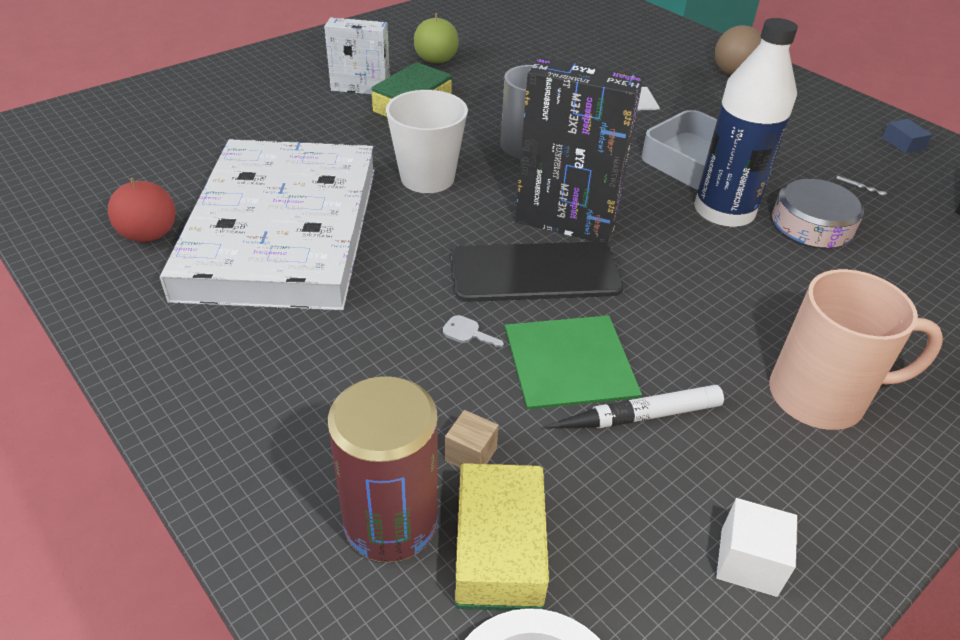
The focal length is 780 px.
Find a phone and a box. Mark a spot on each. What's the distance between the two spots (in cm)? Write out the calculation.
Phone: pixel (535, 271), depth ~ 75.2 cm
Box: pixel (575, 147), depth ~ 74.0 cm
Difference across the image ~ 12.2 cm
Depth difference = 75.2 - 74.0 = 1.2 cm
Total distance = sqrt(difference across the image**2 + depth difference**2) = sqrt(12.2**2 + 1.2**2) = 12.3 cm
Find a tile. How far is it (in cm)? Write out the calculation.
Location: (570, 362)
Edge pixels: (516, 367), (625, 355)
Span in pixels = sqrt((625 - 516)**2 + (367 - 355)**2) = 110 px
Physical span ~ 9.7 cm
Distance from the camera = focal length * physical span / span in pixels = 780 * 9.7 / 110 = 68.8 cm
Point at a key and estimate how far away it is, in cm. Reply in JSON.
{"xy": [467, 331], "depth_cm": 69.6}
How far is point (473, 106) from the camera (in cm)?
100.2
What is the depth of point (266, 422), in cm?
61.7
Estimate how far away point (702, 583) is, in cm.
53.0
